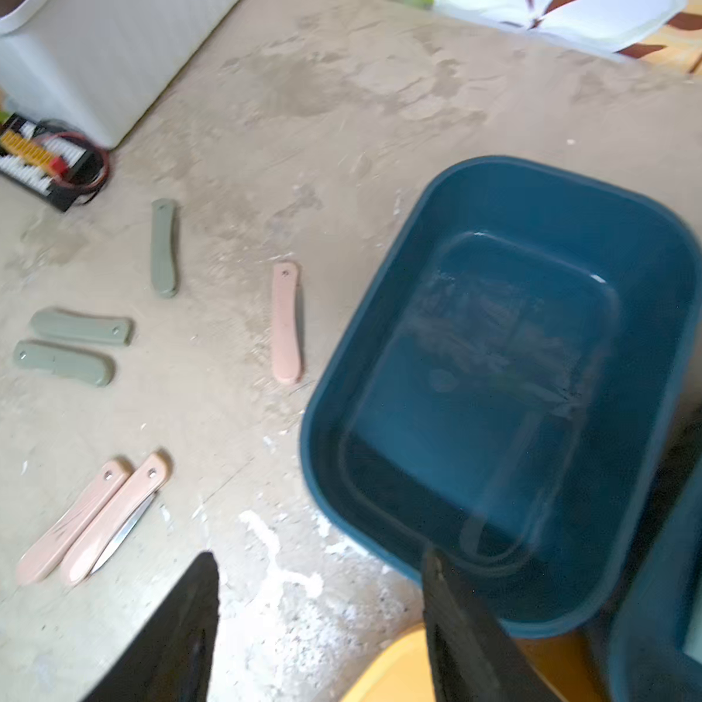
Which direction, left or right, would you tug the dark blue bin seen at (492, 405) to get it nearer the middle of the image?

left

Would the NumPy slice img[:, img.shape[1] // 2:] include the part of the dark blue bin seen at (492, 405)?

yes

